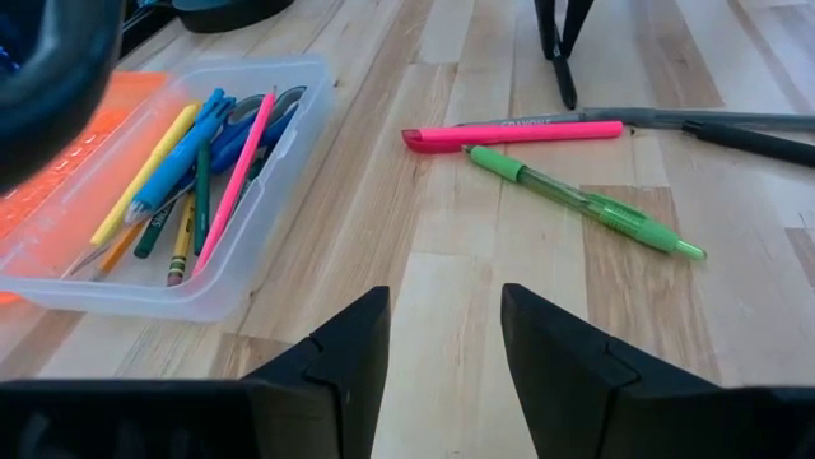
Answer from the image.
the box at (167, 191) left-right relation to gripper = left
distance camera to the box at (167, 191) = 9.8 in
